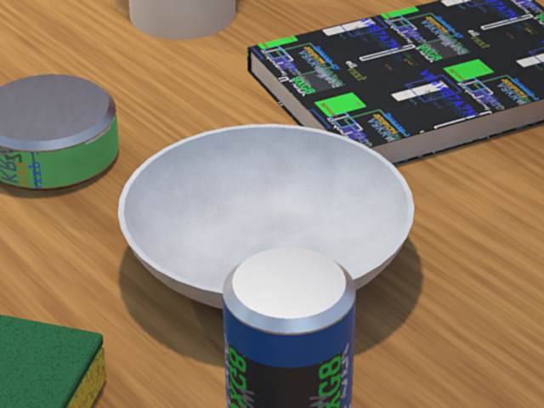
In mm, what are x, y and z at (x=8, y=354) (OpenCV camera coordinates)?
(-127, 72, 694)

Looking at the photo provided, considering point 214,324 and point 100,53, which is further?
point 100,53

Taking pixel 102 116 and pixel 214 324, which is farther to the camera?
pixel 102 116

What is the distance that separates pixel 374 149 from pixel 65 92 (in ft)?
0.630

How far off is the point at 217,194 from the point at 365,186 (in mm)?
86

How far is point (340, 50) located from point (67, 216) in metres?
0.229

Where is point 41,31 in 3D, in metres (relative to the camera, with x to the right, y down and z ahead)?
(-0.163, -0.122, 1.016)

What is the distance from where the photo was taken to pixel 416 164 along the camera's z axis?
877mm

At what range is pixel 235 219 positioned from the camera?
824mm

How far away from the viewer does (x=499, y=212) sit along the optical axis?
2.741 feet

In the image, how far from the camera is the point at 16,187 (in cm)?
85.9

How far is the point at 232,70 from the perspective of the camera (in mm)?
970

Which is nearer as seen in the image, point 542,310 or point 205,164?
point 542,310

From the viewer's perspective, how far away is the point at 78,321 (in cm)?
75.8

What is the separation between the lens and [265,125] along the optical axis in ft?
2.761

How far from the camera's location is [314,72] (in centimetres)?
93.0

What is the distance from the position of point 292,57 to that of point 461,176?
15.1cm

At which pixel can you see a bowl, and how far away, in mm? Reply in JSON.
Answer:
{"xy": [263, 205], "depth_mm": 834}
